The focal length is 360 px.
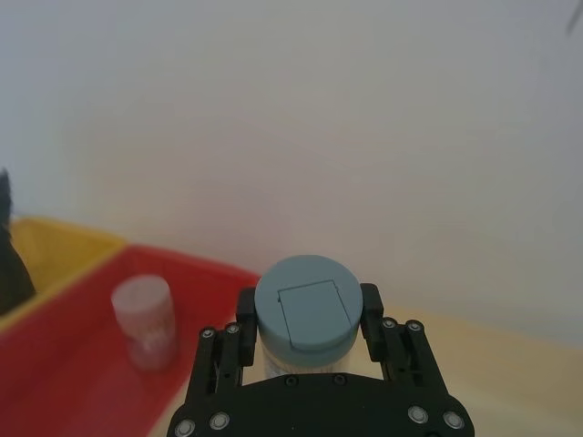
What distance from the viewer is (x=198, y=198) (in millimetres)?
488

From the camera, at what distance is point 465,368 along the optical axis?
363 millimetres

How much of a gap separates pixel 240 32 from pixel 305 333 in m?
0.325

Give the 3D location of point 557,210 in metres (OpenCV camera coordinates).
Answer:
(0.258, -0.008, 0.346)

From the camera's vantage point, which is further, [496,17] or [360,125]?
[360,125]

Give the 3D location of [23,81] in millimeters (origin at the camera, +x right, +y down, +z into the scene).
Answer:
(-371, -189, 487)

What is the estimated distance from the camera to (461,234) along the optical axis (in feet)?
1.280

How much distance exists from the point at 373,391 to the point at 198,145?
390 millimetres

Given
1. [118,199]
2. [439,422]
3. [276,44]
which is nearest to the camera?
[439,422]

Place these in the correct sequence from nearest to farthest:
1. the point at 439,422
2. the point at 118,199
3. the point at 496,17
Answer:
the point at 439,422
the point at 496,17
the point at 118,199

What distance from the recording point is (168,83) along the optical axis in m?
0.413

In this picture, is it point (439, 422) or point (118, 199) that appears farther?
point (118, 199)

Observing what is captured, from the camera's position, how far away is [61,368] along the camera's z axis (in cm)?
36.6

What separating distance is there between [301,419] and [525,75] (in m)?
0.334

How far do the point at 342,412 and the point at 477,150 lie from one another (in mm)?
317

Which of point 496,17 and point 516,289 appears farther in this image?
point 516,289

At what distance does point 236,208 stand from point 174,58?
19.2 cm

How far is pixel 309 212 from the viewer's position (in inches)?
17.31

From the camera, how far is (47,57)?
1.490 ft

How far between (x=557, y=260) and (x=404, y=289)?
163 millimetres

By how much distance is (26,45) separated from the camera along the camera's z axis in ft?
1.506

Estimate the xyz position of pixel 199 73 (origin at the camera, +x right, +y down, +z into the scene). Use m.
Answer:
(-0.103, -0.161, 0.395)

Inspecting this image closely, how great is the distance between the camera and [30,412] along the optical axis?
0.327 m
